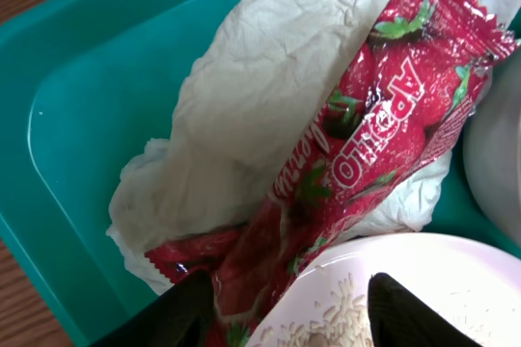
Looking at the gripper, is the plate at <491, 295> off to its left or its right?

Right

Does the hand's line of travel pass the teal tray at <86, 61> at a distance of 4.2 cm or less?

No

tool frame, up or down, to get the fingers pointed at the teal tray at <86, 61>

Up

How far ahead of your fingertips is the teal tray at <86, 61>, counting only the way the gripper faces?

62 mm

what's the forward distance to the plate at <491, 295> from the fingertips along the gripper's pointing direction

31 mm

